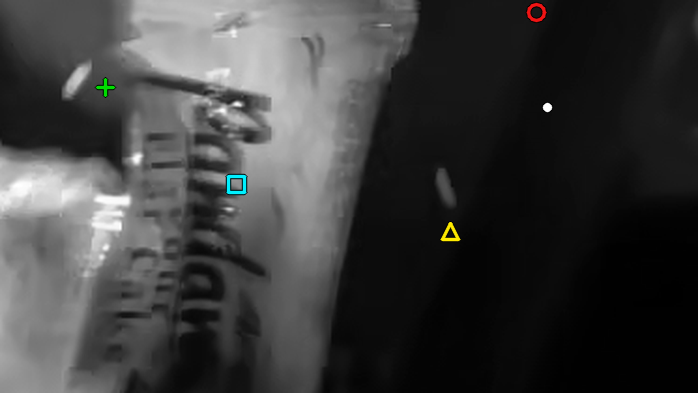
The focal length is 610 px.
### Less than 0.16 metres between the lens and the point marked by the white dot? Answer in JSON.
{"answer": true}

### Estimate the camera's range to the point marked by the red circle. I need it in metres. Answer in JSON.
{"answer_m": 0.105}

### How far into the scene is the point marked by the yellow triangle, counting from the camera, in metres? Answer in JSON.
{"answer_m": 0.106}

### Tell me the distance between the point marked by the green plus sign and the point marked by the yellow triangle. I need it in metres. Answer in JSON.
{"answer_m": 0.061}

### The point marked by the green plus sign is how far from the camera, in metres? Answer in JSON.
{"answer_m": 0.091}

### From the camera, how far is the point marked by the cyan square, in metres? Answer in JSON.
{"answer_m": 0.083}

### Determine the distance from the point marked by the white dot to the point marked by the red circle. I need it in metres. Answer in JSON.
{"answer_m": 0.016}

